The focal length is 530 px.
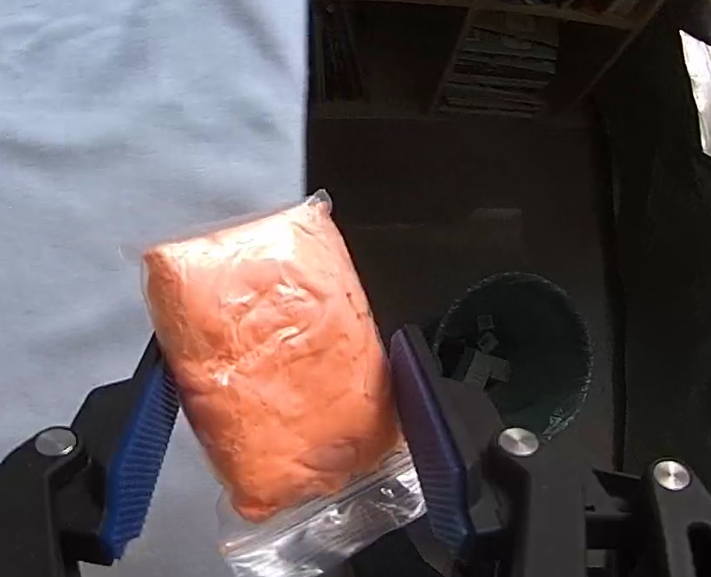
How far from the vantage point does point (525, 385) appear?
83.3 cm

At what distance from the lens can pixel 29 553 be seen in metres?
0.051

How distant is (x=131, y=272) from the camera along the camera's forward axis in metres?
0.183

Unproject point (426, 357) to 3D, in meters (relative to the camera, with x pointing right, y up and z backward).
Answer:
(0.014, -0.014, -0.104)

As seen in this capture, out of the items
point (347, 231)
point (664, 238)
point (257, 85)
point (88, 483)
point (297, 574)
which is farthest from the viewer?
point (347, 231)

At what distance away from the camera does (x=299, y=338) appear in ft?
0.341

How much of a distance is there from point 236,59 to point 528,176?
0.918 meters

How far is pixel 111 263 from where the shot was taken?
7.21 inches

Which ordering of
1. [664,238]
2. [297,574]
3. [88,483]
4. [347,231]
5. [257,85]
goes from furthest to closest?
[347,231]
[664,238]
[257,85]
[297,574]
[88,483]

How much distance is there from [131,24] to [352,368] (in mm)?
187

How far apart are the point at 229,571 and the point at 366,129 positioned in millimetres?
930

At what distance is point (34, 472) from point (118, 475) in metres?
0.013

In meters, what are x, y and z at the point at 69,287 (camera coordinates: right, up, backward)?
(-0.106, -0.002, -0.180)

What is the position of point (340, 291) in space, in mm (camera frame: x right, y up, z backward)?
(-3, -1, -111)

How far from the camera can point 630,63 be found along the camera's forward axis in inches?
33.38

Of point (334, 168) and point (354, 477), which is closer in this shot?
point (354, 477)

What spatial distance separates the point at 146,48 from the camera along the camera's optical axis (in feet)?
0.651

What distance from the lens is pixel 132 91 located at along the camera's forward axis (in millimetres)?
195

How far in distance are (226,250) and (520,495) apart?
2.74 inches

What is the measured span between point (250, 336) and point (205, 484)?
102 mm

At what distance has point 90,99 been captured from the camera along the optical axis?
0.192 m

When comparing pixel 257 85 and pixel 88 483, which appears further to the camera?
pixel 257 85

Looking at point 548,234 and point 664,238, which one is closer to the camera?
point 664,238
